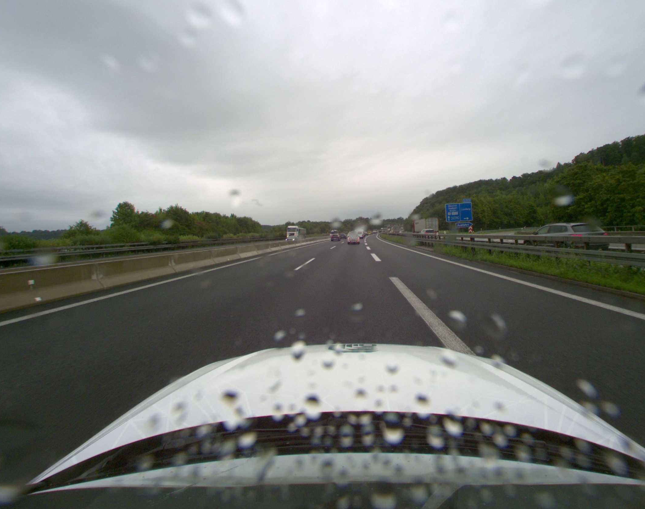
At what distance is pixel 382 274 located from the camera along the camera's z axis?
1087 cm

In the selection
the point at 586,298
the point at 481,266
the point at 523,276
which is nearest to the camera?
the point at 586,298

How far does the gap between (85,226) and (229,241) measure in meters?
35.1

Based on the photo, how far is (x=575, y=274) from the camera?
7.97 meters

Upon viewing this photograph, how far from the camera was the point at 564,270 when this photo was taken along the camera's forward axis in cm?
852

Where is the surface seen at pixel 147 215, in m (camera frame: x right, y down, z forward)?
(-44.93, -10.35, 80.90)

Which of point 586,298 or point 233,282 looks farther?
point 233,282

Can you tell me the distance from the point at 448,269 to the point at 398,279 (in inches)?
140

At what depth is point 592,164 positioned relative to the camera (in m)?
34.5

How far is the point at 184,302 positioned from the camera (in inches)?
293

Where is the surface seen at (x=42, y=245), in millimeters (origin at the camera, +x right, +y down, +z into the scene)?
(-21842, -769, 25432)

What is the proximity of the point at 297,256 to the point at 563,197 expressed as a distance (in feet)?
126

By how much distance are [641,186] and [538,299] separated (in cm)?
3522

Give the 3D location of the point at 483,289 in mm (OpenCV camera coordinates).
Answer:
(4238, 918, 7489)

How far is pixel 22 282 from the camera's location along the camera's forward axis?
7.43 metres

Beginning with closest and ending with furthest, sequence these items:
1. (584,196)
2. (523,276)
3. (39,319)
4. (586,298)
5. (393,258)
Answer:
(586,298) < (39,319) < (523,276) < (393,258) < (584,196)

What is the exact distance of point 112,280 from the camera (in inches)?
387

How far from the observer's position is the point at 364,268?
12.7 metres

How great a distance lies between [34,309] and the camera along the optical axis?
724 cm

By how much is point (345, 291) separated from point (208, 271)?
7.49m

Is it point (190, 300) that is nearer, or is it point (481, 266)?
point (190, 300)

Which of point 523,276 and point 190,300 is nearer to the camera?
point 190,300

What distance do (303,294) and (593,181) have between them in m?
42.3
